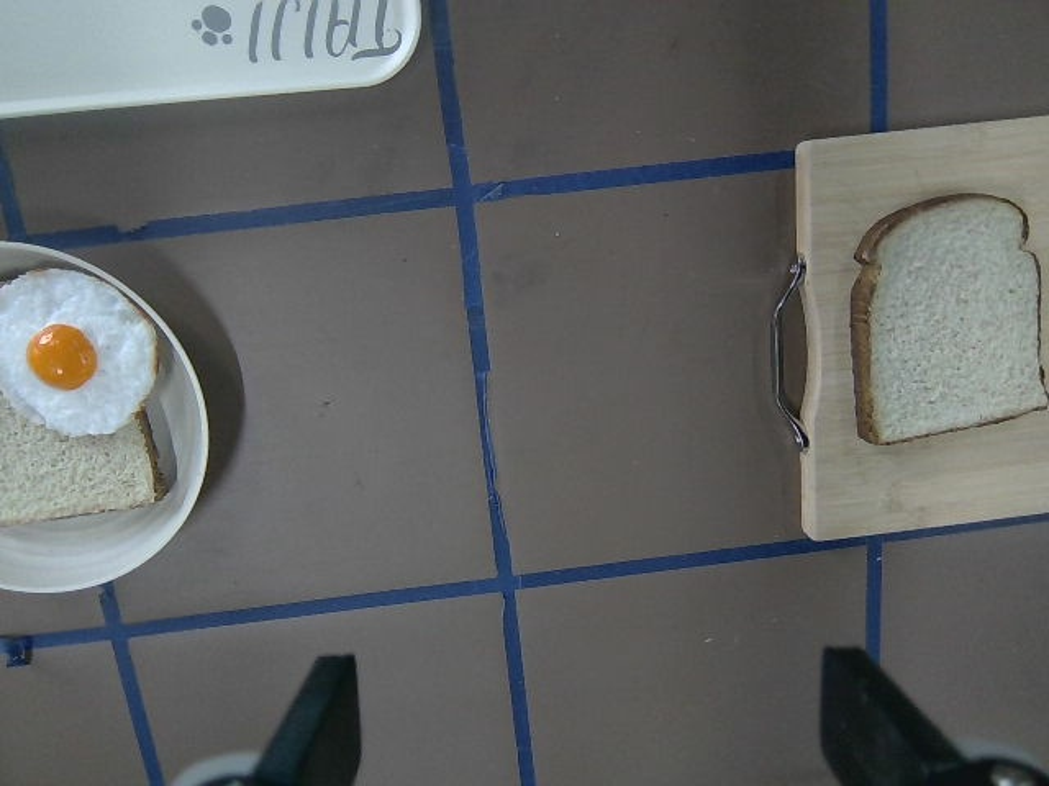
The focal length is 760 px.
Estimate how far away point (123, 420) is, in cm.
41.8
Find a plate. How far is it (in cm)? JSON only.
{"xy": [63, 555], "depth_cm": 44.8}
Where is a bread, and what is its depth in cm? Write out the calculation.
Pixel: (944, 303)
Endpoints: (938, 198), (953, 429)
Size in the image = √((953 - 938)² + (429 - 198)²) = 231 px
True size ≈ 13.3 cm
Depth = focal length × true size / size in the image = 760 × 13.3 / 231 = 43.8 cm
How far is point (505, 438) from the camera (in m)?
0.459
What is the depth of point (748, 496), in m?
0.477
